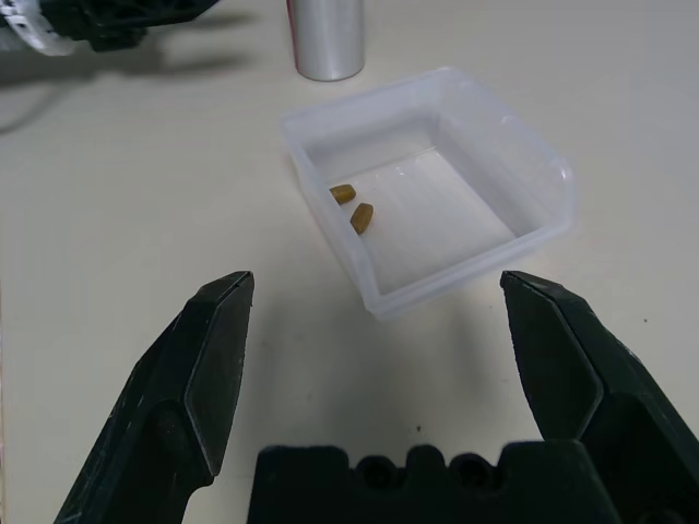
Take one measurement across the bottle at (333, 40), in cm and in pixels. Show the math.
Actual size ≈ 5.1 cm
Edge pixels: (293, 40), (364, 40)
Size in the image = 364 − 293 = 71 px
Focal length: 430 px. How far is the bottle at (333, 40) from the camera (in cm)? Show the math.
Depth = focal length × actual size / size in the image = 430 × 5.1 / 71 = 30.9 cm
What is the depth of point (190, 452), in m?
0.08
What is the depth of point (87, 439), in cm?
16.6
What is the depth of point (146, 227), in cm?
23.6
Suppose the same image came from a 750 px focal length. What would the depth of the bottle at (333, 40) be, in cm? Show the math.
Depth = focal length × actual size / size in the image = 750 × 5.1 / 71 = 53.9 cm
